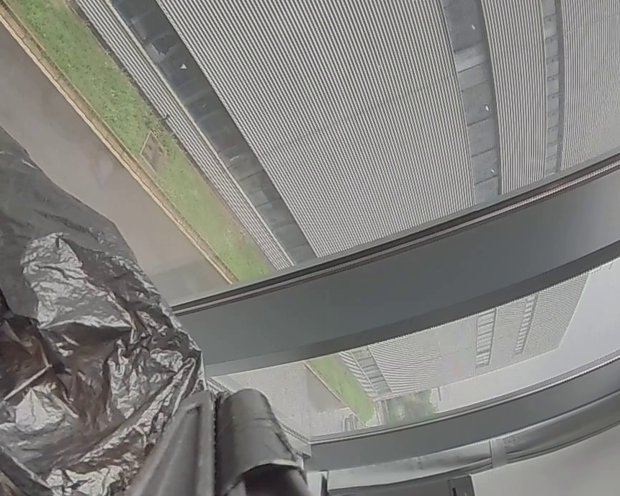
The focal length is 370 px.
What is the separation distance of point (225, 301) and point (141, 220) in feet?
0.916

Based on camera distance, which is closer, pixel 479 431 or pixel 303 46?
pixel 303 46

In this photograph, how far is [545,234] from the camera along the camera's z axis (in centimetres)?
65.7

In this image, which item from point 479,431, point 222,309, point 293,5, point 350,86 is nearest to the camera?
point 293,5

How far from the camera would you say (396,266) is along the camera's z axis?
734 mm

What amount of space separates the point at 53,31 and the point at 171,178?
0.288 m

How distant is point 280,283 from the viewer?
2.615 feet

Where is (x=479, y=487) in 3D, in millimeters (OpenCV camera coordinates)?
(927, 1232, 1775)

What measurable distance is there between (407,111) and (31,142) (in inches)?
23.19

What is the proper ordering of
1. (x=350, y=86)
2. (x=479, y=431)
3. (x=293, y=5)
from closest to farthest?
(x=293, y=5) → (x=350, y=86) → (x=479, y=431)

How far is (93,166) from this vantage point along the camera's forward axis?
0.521 metres

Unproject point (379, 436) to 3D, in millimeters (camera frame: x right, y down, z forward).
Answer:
(396, 992, 1934)

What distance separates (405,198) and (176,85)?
437 millimetres

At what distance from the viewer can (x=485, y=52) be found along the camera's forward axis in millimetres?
555

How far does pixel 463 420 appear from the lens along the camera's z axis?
1.875 meters

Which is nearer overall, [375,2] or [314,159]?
[375,2]

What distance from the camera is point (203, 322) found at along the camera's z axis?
798 millimetres

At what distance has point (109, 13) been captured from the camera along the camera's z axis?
0.354 meters

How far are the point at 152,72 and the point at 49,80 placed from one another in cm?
15.4

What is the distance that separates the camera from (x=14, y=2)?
1.002ft

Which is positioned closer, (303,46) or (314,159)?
(303,46)

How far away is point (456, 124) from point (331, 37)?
254mm

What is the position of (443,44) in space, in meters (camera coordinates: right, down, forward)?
(0.198, -0.272, 0.477)
